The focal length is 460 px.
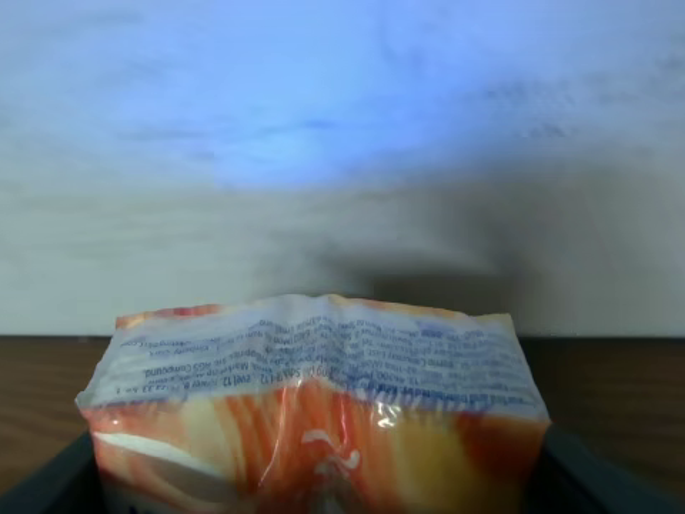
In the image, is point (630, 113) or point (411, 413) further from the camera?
point (630, 113)

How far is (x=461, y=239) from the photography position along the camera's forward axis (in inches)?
6.68

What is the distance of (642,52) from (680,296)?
0.354 feet

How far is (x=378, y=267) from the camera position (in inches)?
7.37

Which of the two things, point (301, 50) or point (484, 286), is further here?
point (484, 286)

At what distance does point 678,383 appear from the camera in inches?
8.41

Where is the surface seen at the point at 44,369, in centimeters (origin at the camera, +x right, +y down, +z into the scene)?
(-18.3, 6.9, 26.8)

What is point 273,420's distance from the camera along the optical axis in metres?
0.065

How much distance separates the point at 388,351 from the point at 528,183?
0.097 metres

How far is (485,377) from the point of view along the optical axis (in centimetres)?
7.1

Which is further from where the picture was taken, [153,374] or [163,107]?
[163,107]

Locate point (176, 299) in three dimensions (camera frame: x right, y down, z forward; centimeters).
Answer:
(-8.3, 2.1, 22.3)

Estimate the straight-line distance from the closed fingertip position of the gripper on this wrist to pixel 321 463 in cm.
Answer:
3.0

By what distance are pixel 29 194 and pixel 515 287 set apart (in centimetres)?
19.7

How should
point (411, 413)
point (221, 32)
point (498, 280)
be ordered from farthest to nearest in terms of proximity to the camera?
1. point (498, 280)
2. point (221, 32)
3. point (411, 413)

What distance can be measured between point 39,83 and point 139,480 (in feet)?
0.419

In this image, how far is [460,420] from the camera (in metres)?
0.065

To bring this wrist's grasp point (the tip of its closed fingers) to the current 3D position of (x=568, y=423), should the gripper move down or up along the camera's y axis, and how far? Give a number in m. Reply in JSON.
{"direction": "down", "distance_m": 0.038}

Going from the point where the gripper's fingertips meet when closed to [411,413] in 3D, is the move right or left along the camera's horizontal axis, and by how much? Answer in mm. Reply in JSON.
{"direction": "right", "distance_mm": 18}

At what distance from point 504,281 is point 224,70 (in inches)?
5.06

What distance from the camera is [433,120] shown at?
0.134 metres

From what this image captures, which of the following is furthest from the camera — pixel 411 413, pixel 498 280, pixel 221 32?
pixel 498 280

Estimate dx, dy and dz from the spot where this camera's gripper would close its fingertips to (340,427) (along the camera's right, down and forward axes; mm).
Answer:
(8, -11, -30)

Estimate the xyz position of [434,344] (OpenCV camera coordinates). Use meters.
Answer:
(0.015, 0.014, 0.076)

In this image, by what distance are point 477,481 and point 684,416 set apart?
0.189 metres

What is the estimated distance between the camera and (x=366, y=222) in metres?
0.168

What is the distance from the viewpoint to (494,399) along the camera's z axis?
0.067m
